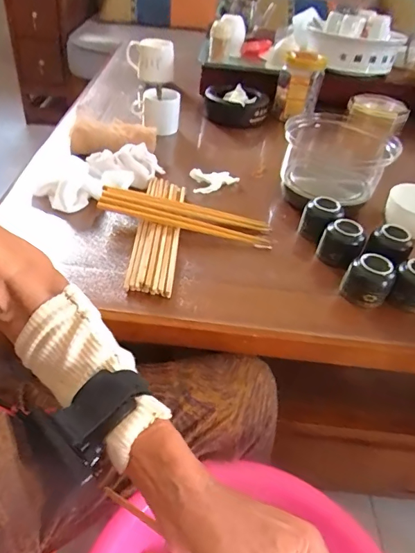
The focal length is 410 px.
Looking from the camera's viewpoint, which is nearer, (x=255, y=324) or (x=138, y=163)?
(x=255, y=324)

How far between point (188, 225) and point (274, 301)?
0.16m

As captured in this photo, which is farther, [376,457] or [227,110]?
[227,110]

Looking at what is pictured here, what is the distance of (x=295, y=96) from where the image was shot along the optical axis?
91.6 centimetres

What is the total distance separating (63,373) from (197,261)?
298 millimetres

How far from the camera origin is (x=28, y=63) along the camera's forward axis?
173.8 cm

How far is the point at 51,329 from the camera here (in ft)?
0.94

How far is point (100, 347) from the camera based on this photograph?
280 millimetres

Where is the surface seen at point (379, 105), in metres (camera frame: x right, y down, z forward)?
(0.374, -0.375, 0.960)

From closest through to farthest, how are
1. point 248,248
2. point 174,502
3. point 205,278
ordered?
1. point 174,502
2. point 205,278
3. point 248,248

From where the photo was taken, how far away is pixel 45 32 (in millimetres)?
1655

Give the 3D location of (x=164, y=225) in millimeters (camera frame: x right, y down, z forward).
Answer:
(-60, -67, 559)

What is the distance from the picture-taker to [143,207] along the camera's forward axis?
0.57 m

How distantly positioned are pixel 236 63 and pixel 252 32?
190 millimetres

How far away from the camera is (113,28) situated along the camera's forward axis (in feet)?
6.06

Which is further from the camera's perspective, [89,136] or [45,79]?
[45,79]

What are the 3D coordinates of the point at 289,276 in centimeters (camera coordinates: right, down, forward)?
(10.3, 0.1, 54.4)

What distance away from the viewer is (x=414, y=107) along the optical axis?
3.579ft

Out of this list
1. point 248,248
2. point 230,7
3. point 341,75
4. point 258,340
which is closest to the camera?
point 258,340

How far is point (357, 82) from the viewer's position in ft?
3.33

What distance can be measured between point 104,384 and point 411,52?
1.17 metres

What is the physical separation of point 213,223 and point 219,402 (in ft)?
0.83

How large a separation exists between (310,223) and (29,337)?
429mm
